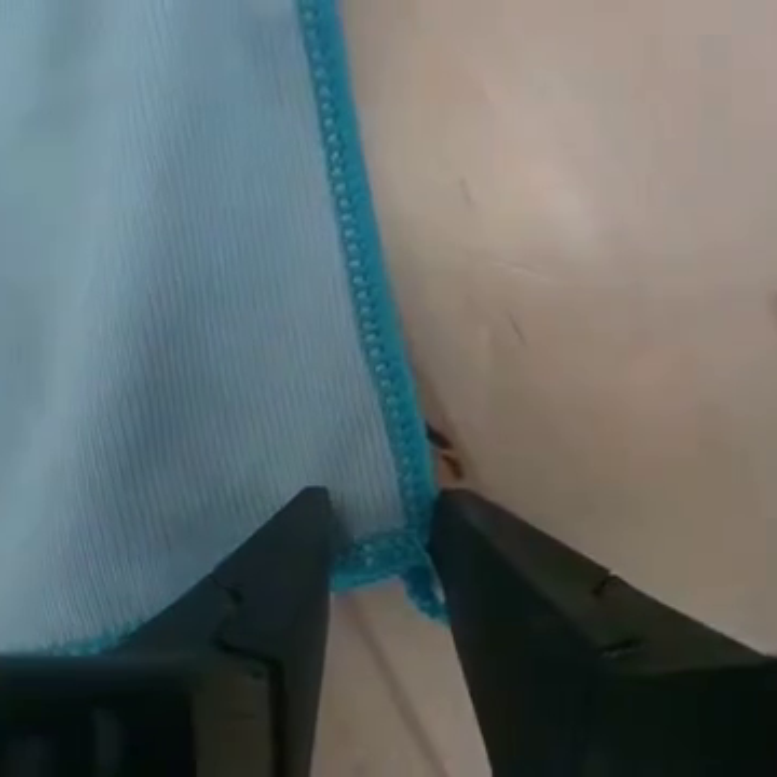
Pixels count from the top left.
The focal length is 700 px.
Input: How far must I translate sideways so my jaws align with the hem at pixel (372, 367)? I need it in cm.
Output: left: 0.3
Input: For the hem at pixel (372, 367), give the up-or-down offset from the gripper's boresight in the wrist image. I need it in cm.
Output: up: 2.4
